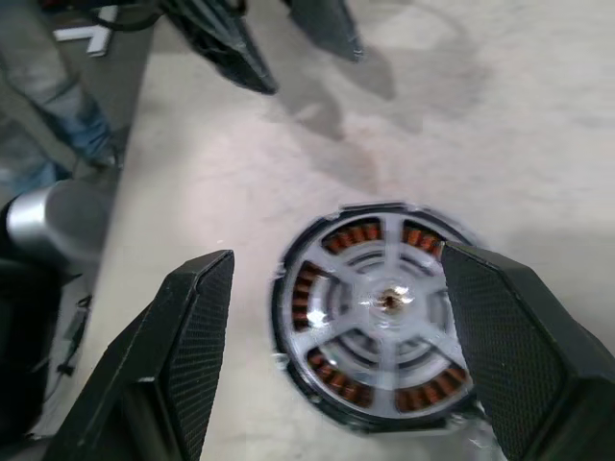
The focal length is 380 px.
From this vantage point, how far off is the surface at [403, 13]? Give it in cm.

26.3

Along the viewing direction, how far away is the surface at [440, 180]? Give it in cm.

20.4

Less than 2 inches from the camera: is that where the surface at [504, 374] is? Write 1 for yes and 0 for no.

0

